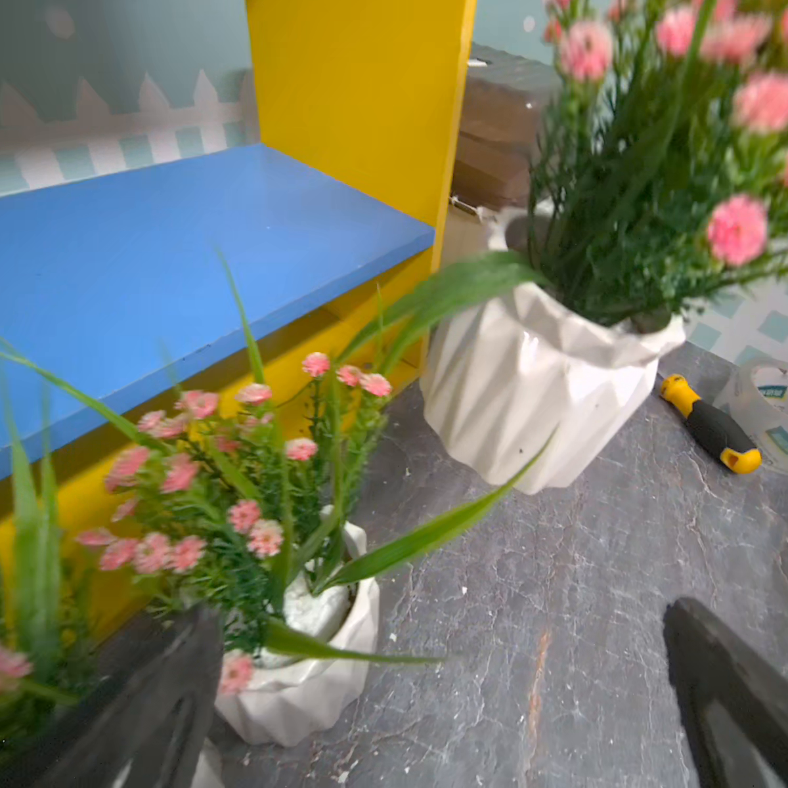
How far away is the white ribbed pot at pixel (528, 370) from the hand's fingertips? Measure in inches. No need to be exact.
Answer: I estimate 4 inches.
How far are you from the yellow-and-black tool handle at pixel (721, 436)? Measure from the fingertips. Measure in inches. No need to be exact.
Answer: 15 inches.
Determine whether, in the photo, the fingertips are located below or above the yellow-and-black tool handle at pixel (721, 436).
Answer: In the photo, the fingertips are below the yellow-and-black tool handle at pixel (721, 436).
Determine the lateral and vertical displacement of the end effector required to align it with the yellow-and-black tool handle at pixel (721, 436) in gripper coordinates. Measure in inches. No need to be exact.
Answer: It's 10 inches right and 5 inches down.
